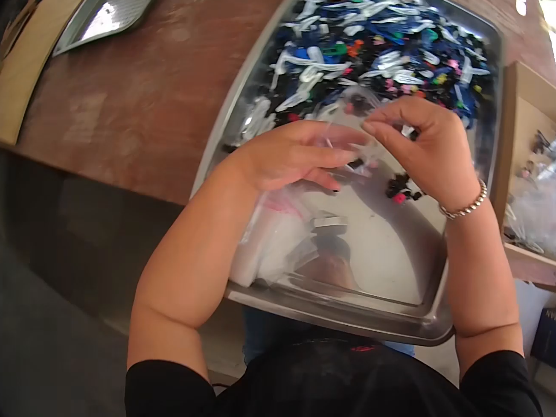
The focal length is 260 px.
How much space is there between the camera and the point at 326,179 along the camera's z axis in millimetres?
310

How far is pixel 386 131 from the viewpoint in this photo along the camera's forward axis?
0.21 m

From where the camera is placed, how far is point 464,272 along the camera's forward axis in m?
0.22

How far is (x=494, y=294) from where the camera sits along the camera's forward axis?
0.651 feet

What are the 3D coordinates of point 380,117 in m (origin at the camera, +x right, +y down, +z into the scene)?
(0.088, -0.083, 0.212)

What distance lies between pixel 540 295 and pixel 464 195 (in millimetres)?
1245

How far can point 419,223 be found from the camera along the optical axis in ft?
1.17

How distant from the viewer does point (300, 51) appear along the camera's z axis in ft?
1.09

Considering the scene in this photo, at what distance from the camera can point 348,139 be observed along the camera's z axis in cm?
28.0

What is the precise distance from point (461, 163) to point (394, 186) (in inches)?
5.85

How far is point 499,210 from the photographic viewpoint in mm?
242

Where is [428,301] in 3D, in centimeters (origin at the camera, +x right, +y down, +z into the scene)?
(21.1, 13.8, 31.7)

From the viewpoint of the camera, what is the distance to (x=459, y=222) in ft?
0.69

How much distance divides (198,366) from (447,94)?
471mm

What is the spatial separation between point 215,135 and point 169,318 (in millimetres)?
220

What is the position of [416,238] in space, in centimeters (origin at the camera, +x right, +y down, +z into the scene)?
(21.1, 4.7, 36.3)
